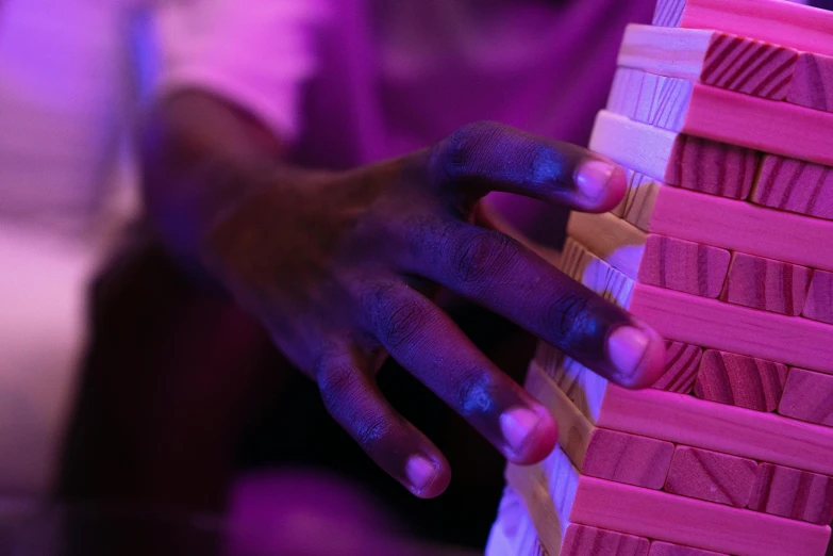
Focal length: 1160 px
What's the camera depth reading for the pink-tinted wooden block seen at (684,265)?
32.9 cm.
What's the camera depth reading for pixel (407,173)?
38.5 cm.
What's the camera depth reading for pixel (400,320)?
36.3 cm.
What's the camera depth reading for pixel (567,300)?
32.9 cm.
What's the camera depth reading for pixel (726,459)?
34.1 cm.
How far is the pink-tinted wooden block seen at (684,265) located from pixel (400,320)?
9.0 cm.
